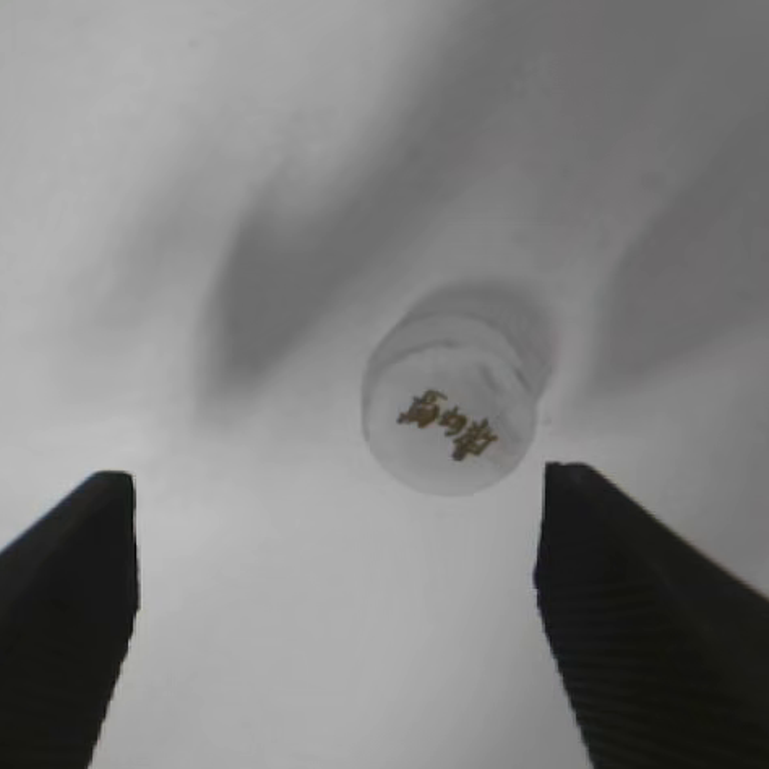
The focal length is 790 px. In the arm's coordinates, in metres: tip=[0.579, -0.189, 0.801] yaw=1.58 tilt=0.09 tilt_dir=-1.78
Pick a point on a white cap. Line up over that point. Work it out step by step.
White cap: at (453, 408)
Spot straight below the gripper: (348, 453)
Error right in the picture: about 0.016 m
Error up in the picture: about 0.018 m
Picture right, in the arm's axes = (cos(yaw), sin(yaw)) = (cos(1.58), sin(1.58)) = (-0.009, 1.000)
Picture up, in the arm's axes = (-sin(yaw), cos(yaw)) = (-1.000, -0.009)
Move = error right * picture right + error up * picture up = 0.016 * (-0.009, 1.000) + 0.018 * (-1.000, -0.009) = (-0.018, 0.016) m
Target = tip + move = (0.579, -0.189) + (-0.018, 0.016) = (0.561, -0.173) m
Length of the move = sqrt((-0.018)^2 + 0.016^2) = 0.024 m
Already lined up (within 0.02 m)? 0.024 >= 0.02, so no
